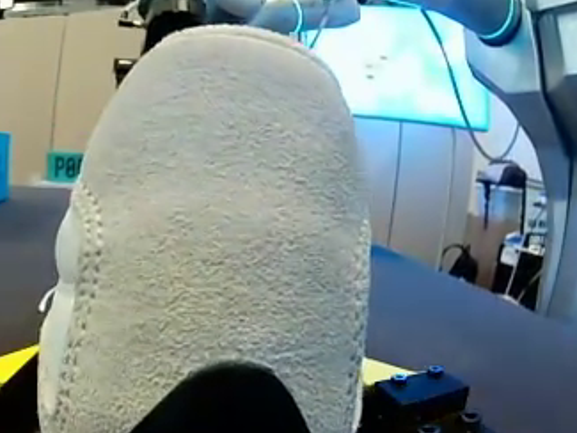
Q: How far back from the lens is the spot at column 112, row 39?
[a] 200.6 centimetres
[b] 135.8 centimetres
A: [a] 200.6 centimetres
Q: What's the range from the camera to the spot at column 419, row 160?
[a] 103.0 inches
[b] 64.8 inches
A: [a] 103.0 inches
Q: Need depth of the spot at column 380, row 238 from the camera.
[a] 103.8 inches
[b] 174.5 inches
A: [a] 103.8 inches
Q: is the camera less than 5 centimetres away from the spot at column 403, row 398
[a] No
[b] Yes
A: [a] No
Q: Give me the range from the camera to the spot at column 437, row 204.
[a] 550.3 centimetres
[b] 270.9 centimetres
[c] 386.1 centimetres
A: [b] 270.9 centimetres
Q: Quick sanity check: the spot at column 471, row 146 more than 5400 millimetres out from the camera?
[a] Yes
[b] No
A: [b] No
